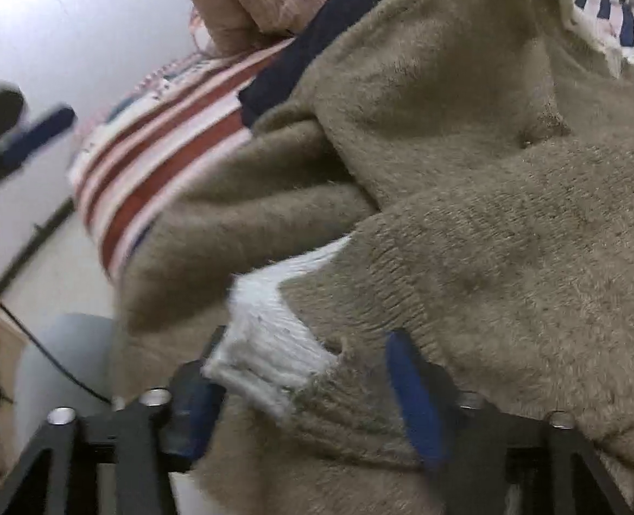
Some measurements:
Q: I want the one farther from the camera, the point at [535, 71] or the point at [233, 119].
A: The point at [233, 119].
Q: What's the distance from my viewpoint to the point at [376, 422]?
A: 10.7 cm.
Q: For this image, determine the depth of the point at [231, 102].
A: 41.9 cm.
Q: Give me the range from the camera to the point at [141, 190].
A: 33.9 cm.
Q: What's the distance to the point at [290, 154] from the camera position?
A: 18.5 cm.
